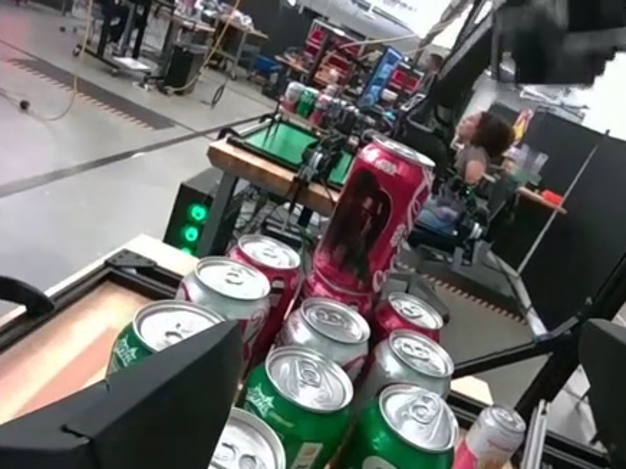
Prompt: Need to align with the green can at pixel 299,386: what's my horizontal and vertical correction, in meters? Roughly is fine.
Response: Left by 0.05 m / down by 0.10 m.

Prompt: For alignment with the white canned beverage at pixel 224,286, what lateral step should the arm take, in meters? Roughly is fine.
Response: Left by 0.11 m.

Prompt: How far ahead of the fingertips is the red can at pixel 388,185, measured along the gripper's pointing direction, in meters? Roughly is fine.
Response: Approx. 0.25 m.

Prompt: What's the along-axis gap between the gripper tips and the green can at pixel 299,386, in meters? Roughly is fine.
Response: Approx. 0.12 m.

